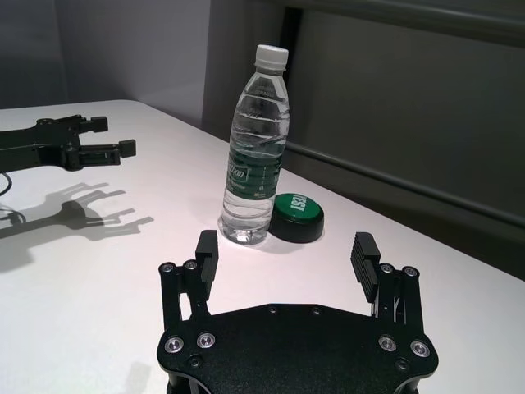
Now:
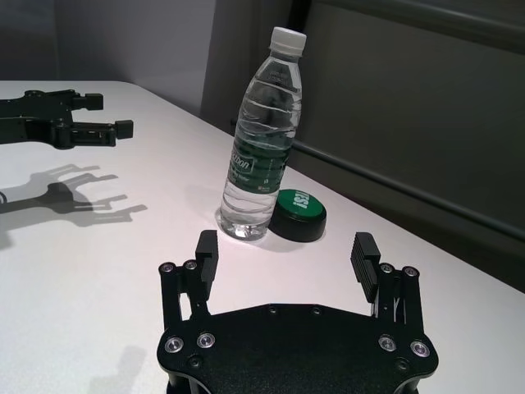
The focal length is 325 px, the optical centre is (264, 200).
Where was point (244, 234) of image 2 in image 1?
[245, 238]
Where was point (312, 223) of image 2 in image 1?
[310, 225]
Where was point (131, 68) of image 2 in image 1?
[134, 86]
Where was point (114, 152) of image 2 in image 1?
[120, 169]
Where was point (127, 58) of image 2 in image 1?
[129, 77]
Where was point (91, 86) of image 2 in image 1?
[97, 107]
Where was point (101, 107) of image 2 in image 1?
[106, 129]
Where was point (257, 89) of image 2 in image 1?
[246, 103]
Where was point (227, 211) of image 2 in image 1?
[228, 218]
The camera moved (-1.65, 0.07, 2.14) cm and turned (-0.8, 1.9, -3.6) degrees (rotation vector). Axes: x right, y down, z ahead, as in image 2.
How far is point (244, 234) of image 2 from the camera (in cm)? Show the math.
Match in image 1: (245, 238)
Lens distortion: small
Without the rotation = (245, 238) rotated by (0.8, -1.9, 3.6) degrees = (232, 232)
Parallax in x = 232 - 244 = -12 px
Pixels from centre = 232 - 264 = -32 px
Depth = (focal length * move right - pixels from centre * move ahead) / parallax = (325 * (-1.65) - (-32) * 2.14) / (-12) = (-536.25 - (-68.48)) / (-12) = -467.77 / (-12) = 39.0 cm
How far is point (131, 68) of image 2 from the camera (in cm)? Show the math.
Match in image 1: (134, 86)
Lens distortion: small
Without the rotation = (134, 86) rotated by (0.8, -1.9, 3.6) degrees = (128, 71)
Parallax in x = 128 - 131 = -3 px, too small to triangulate
Depth by eye ~ 79.2 cm
